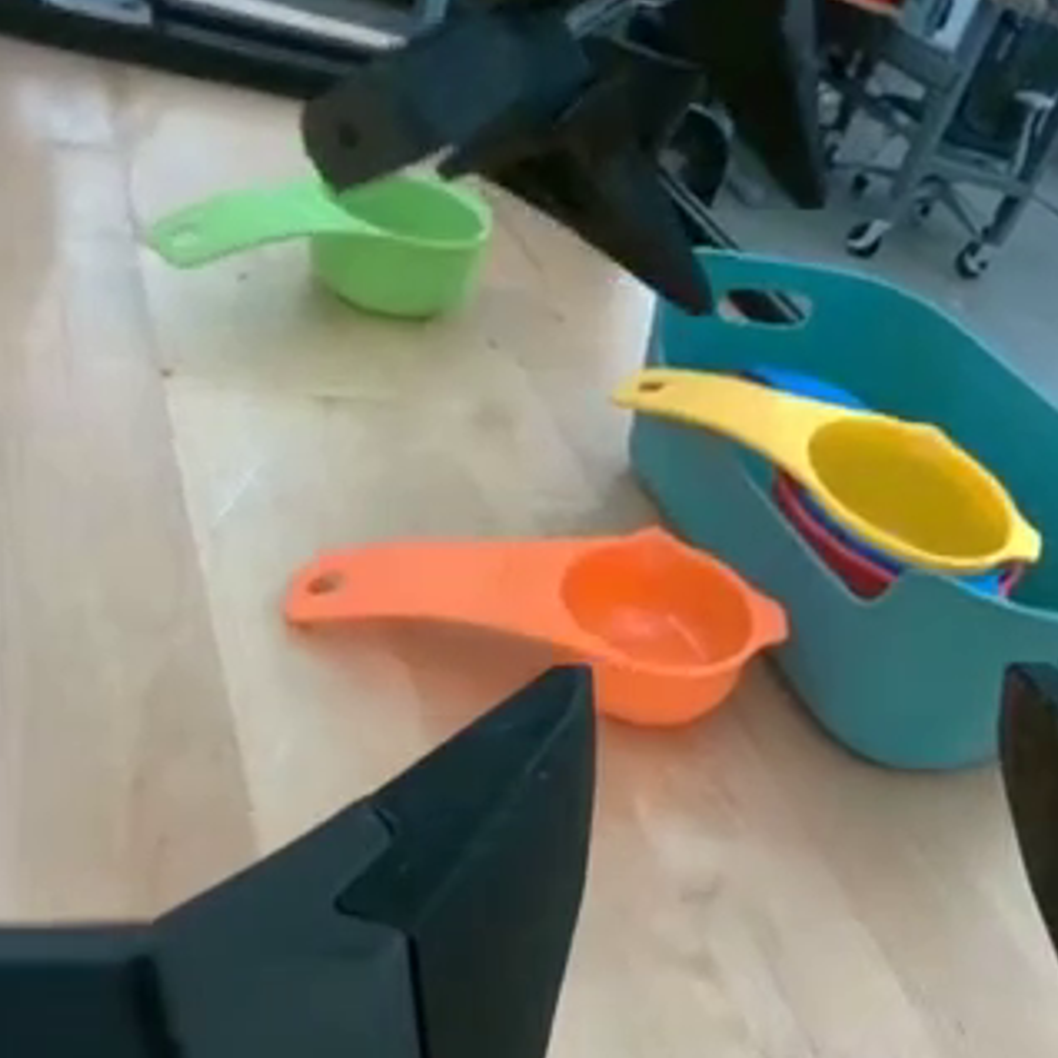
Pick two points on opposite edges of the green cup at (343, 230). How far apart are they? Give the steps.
Actual span ≈ 10.2 cm
Edges: (213, 200), (482, 263)
Apparent span = √((482 − 213)² + (263 − 200)²) = 276 px
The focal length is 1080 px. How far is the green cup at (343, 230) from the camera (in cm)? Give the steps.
Depth = focal length × actual span ÷ apparent span = 1080 × 10.2 ÷ 276 = 39.9 cm
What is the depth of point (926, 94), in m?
3.569
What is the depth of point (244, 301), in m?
0.410
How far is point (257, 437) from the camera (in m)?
0.347
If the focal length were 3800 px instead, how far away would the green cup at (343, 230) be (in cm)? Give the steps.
Depth = focal length × actual span ÷ apparent span = 3800 × 10.2 ÷ 276 = 140.4 cm
